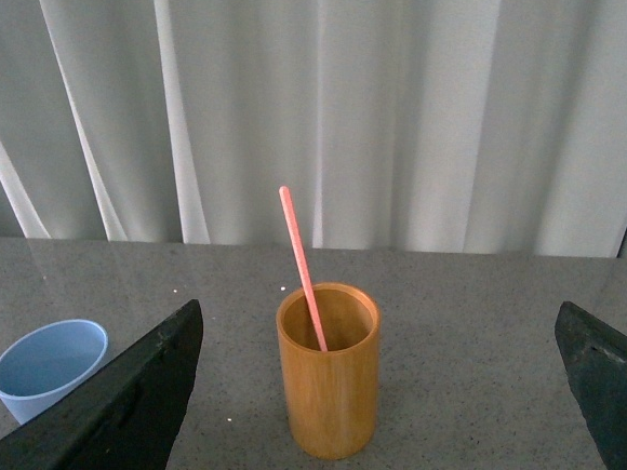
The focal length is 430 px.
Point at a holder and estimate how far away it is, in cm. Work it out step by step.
Location: (328, 372)
Edges: (282, 371), (377, 371)
Size in the image = 377 - 282 = 95 px
Real size: about 7.5 cm
Distance = focal length * real size / size in the image = 430 * 7.5 / 95 = 33.9 cm
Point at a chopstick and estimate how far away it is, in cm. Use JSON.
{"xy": [303, 267], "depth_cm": 36.0}
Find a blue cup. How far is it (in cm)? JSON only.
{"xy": [50, 367], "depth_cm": 37.0}
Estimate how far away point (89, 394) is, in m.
0.069
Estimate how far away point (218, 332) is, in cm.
50.4
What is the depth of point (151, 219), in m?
0.664
